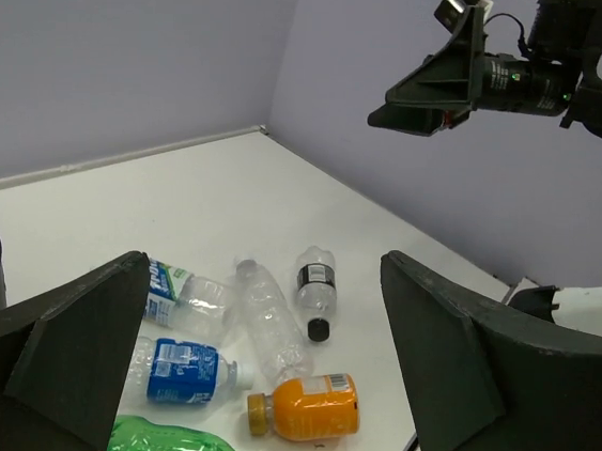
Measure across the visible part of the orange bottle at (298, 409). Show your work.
Actual size ≈ 11.6 cm
Edges: (248, 415), (357, 404)
Size in the image = sqrt((357 - 248)^2 + (415 - 404)^2) = 110 px
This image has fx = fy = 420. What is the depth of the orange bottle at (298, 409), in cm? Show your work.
Distance from the camera = focal length * actual size / size in the image = 420 * 11.6 / 110 = 44.3 cm
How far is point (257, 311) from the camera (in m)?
0.578
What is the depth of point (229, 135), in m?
1.071
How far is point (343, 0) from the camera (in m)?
0.928
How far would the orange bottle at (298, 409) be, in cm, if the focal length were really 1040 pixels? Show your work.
Distance from the camera = focal length * actual size / size in the image = 1040 * 11.6 / 110 = 109.7 cm
